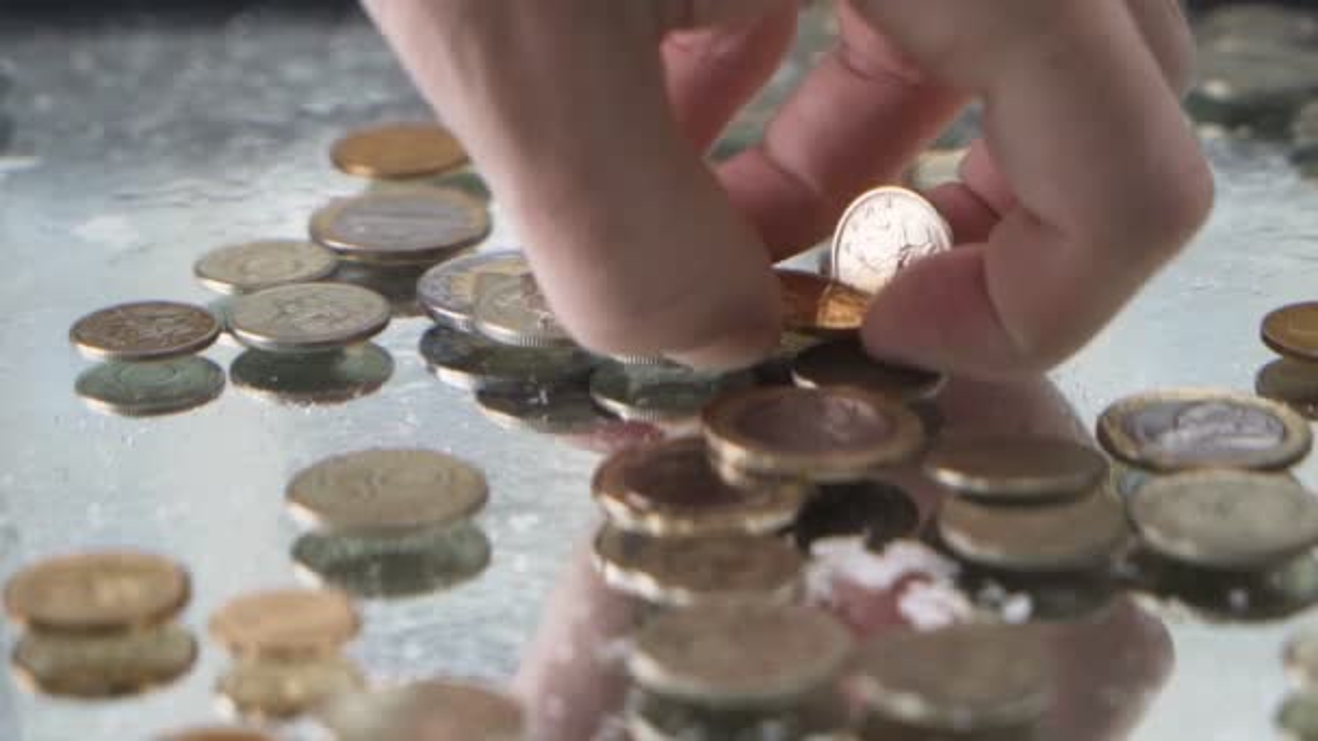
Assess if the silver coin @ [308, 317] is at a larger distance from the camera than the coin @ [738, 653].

Yes.

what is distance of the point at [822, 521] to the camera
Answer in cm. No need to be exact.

About 41 centimetres.

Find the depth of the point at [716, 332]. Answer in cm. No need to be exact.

About 41 centimetres.

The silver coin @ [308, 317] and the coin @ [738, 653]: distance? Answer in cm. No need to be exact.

About 12 centimetres.

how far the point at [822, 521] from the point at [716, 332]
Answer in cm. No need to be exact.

About 3 centimetres.

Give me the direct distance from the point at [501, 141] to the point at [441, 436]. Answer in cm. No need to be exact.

About 6 centimetres.

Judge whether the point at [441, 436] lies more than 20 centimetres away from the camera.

Yes.

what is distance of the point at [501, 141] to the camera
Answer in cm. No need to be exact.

About 40 centimetres.

